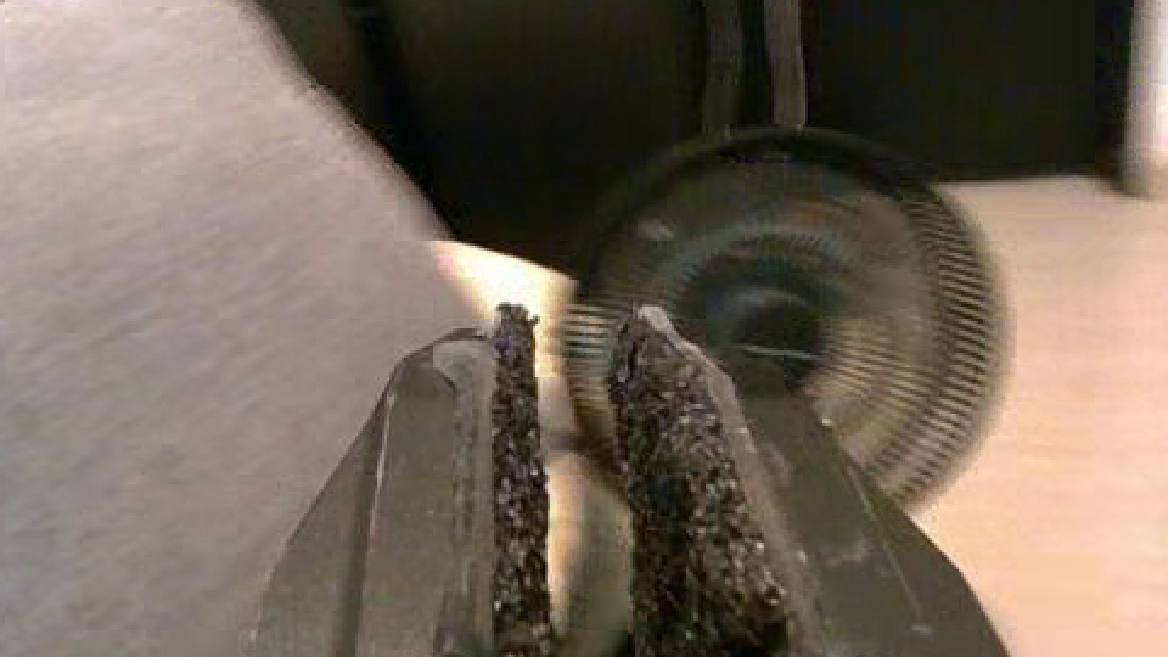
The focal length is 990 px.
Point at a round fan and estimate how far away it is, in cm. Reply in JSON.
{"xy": [801, 293], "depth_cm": 76.2}
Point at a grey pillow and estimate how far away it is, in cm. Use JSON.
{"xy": [13, 380], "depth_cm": 21.9}
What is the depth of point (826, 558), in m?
0.067
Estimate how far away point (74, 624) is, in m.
0.200
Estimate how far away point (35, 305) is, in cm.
23.2
